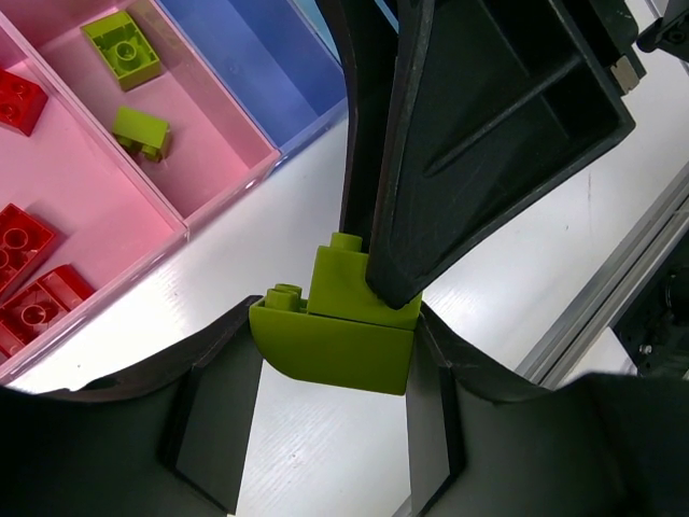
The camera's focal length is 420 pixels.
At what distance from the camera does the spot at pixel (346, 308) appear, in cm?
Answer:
11.8 centimetres
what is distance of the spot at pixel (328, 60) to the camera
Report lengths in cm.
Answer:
28.9 centimetres
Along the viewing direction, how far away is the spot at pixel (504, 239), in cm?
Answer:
40.9 centimetres
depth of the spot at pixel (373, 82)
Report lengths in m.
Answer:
0.152 metres
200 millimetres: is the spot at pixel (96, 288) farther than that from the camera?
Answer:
Yes
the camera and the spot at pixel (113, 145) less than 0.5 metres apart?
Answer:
Yes
